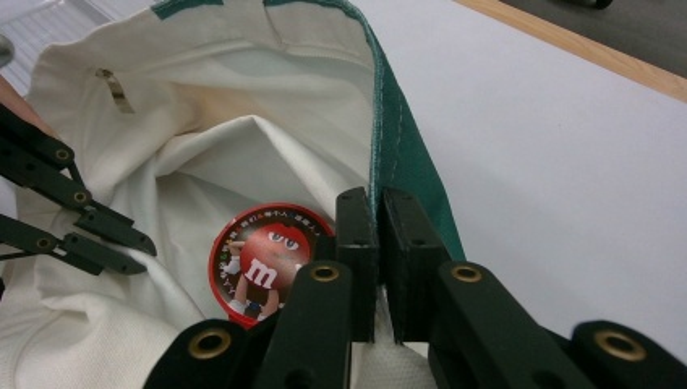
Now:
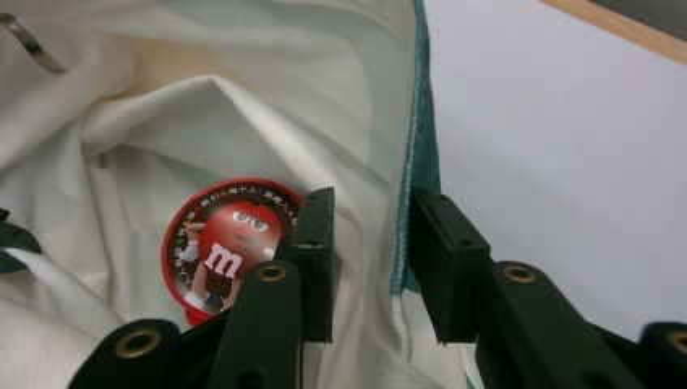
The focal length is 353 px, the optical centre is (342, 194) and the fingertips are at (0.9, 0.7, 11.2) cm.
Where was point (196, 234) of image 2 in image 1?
[238, 250]
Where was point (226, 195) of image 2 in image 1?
[262, 217]
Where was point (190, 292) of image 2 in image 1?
[233, 300]
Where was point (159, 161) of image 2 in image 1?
[200, 188]
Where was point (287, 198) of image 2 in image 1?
[314, 221]
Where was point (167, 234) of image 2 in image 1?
[213, 250]
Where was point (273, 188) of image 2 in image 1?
[301, 212]
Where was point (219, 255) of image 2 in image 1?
[257, 269]
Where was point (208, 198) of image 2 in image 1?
[246, 220]
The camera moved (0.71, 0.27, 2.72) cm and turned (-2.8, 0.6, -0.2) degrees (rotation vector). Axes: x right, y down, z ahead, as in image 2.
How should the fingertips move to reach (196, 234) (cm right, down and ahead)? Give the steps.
Same point in image 1: (238, 250)
Lens distortion: small
Corrected for the turn = (238, 250) rotated by (2.8, -0.6, 0.2) degrees = (234, 232)
Parallax in x = 234 - 196 = 38 px
Pixels from centre = 234 - 342 = -108 px
Depth = (focal length * move right - pixels from centre * move ahead) / parallax = (353 * 0.71 - (-108) * 2.72) / 38 = (250.63 - (-293.76)) / 38 = 544.39 / 38 = 14.3 cm
Right of the camera = (x - centre x) * depth / focal length = (196 - 342) * 14.3 / 353 = -5.9 cm
Down from the camera = (y - centre y) * depth / focal length = (234 - 194) * 14.3 / 353 = 1.6 cm
Offset = (right, down, depth) - fingertips = (-5.9, 1.6, 14.3) - (0.9, 0.7, 11.2) = (-6.8, 0.9, 3.1) cm
If I closed now, would that point be between the fingertips? no
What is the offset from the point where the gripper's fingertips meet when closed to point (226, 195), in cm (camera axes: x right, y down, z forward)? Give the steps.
Same point in image 1: (262, 217)
Lens distortion: small
Corrected for the turn = (262, 217) rotated by (2.8, -0.6, 0.2) degrees = (258, 199)
Parallax in x = 258 - 226 = 32 px
Pixels from centre = 258 - 342 = -84 px
Depth = (focal length * move right - pixels from centre * move ahead) / parallax = (353 * 0.71 - (-84) * 2.72) / 32 = (250.63 - (-228.48)) / 32 = 479.11 / 32 = 15.0 cm
Right of the camera = (x - centre x) * depth / focal length = (226 - 342) * 15.0 / 353 = -4.9 cm
Down from the camera = (y - centre y) * depth / focal length = (195 - 194) * 15.0 / 353 = 0.0 cm
Offset = (right, down, depth) - fingertips = (-4.9, 0.0, 15.0) - (0.9, 0.7, 11.2) = (-5.8, -0.7, 3.8) cm
If I closed now, would that point be between the fingertips? no
